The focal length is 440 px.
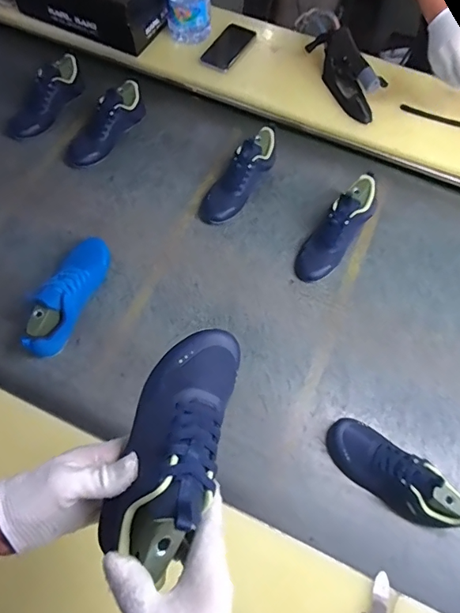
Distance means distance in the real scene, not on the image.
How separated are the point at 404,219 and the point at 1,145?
90.0 centimetres

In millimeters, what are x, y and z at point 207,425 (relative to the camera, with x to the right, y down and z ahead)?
(-20, 105, 389)

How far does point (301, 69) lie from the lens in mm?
1054

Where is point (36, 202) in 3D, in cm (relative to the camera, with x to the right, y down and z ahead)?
(-40.2, -21.6, 91.3)

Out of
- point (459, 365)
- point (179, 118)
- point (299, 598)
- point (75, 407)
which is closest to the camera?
point (299, 598)

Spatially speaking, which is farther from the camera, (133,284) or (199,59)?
(199,59)

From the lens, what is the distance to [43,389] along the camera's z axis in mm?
731

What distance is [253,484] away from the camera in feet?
2.268

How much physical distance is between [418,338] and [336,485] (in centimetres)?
30.8

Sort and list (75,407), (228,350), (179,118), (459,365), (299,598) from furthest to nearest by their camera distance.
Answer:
(179,118)
(459,365)
(75,407)
(299,598)
(228,350)

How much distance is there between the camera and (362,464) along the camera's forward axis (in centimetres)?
69.0

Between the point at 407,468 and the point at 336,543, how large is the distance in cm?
15.5

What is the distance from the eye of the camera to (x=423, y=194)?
971 millimetres

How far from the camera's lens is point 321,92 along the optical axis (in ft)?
3.368

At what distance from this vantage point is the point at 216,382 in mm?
415

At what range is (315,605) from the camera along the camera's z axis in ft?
1.932

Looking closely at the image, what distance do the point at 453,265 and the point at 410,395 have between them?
0.306m

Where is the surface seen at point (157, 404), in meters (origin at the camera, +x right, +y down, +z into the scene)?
(-0.065, 0.088, 0.394)

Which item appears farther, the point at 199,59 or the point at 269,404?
the point at 199,59

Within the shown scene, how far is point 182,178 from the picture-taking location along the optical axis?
0.945 meters

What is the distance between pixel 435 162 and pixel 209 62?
58.2cm

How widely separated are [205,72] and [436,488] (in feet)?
3.302

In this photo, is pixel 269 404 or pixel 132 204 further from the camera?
pixel 132 204
